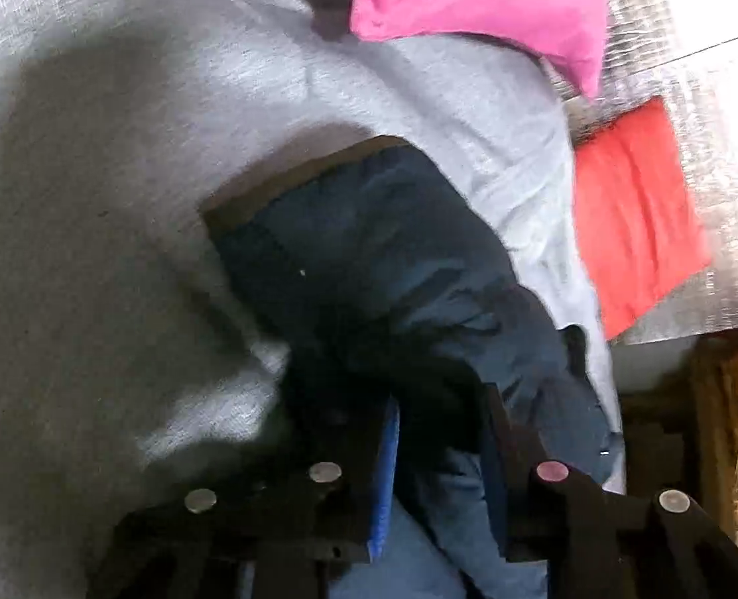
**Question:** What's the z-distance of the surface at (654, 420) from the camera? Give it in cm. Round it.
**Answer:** 100 centimeters.

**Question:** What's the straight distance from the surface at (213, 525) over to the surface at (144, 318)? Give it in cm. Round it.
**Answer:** It comes to 7 centimeters.

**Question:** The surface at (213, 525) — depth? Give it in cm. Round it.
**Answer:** Approximately 7 centimeters.

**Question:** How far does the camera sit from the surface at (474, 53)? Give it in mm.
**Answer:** About 314 millimeters from the camera.

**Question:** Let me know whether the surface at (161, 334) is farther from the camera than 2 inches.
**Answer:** yep

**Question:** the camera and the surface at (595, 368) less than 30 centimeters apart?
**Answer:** nope

